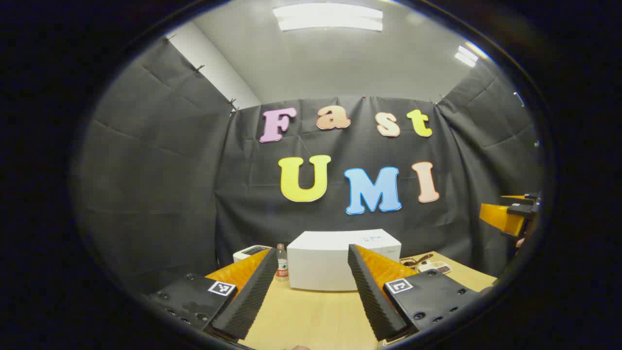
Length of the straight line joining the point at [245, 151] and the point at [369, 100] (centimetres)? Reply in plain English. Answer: roughly 117.2 cm
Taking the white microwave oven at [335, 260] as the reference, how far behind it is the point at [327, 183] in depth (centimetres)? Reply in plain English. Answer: The point at [327, 183] is farther by 47.8 cm.
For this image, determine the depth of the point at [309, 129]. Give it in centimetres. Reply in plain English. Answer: Somewhere near 112.9 cm.
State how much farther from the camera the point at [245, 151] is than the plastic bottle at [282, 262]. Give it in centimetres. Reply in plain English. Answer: 49.2 cm behind.
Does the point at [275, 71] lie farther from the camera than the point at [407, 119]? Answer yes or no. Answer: Yes
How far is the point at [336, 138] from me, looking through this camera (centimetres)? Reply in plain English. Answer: Depth: 106.5 cm.
